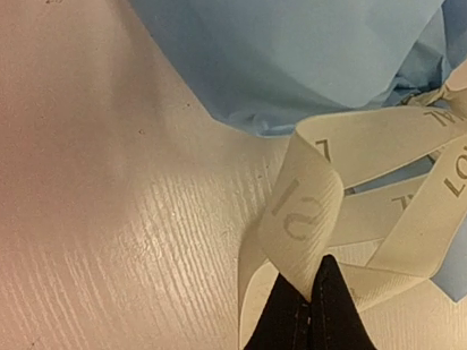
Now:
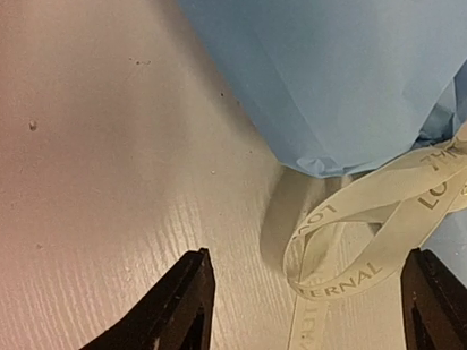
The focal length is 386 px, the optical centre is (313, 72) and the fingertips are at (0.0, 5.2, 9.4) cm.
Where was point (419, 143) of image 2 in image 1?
[399, 93]
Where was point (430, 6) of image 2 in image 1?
out of view
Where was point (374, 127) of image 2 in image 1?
[332, 69]
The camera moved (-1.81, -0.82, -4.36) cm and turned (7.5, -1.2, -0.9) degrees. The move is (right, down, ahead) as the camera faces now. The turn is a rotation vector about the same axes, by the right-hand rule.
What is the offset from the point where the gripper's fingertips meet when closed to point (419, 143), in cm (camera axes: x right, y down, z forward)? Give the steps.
In image 1: (399, 93)
Lens distortion: too large to triangulate
Estimated depth ≈ 21.1 cm
Right of the camera ≈ 6.0 cm
Down from the camera ≈ 4.0 cm
Offset = (right, down, depth) − fingertips = (6.0, 4.0, 21.1) − (0.0, 5.2, 9.4) = (6.0, -1.2, 11.7) cm
Between the fingers? no
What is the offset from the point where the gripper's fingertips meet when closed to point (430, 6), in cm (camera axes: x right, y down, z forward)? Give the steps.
In image 1: out of view, so can't triangulate
Estimated depth ≈ 13.8 cm
Right of the camera ≈ 4.4 cm
Down from the camera ≈ -2.5 cm
Offset = (right, down, depth) − fingertips = (4.4, -2.5, 13.8) − (0.0, 5.2, 9.4) = (4.4, -7.7, 4.4) cm
Between the fingers? no
